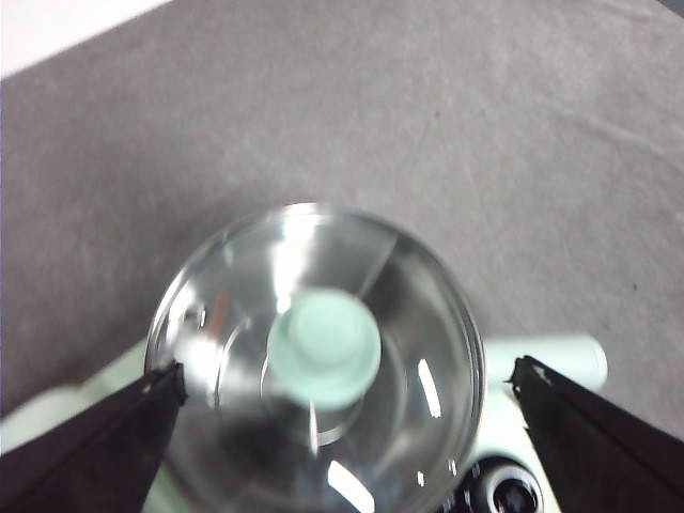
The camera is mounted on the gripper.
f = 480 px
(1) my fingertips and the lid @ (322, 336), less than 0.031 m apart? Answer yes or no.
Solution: No.
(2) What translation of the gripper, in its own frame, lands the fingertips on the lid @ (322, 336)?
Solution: 0.012 m left, 0.026 m down, 0.065 m forward.
